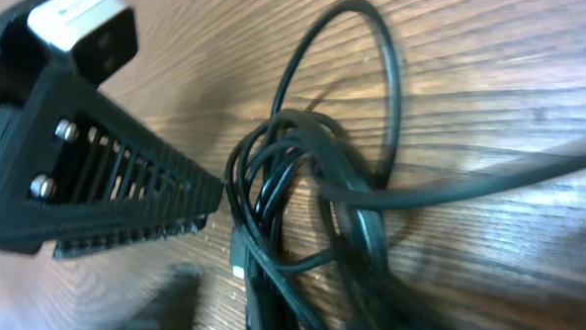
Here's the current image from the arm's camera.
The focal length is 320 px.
The camera sees the surface at column 209, row 67 at a depth of 262 millimetres.
Comparing how far the surface at column 37, row 160 and the surface at column 112, row 305 are from the camera, the nearer is the surface at column 37, row 160.
As the crow flies, the surface at column 495, row 41 to the surface at column 41, row 48 is 199 millimetres.
The surface at column 110, row 210 appears at a camera distance of 119 millimetres.
In camera coordinates, the surface at column 258, row 220 has a depth of 163 millimetres.
In this image, the depth of the surface at column 41, row 48 is roughly 150 millimetres.
The surface at column 495, row 41 sits 122 millimetres from the camera.
The distance from the surface at column 209, row 67 to the surface at column 112, row 305 is 227 millimetres.
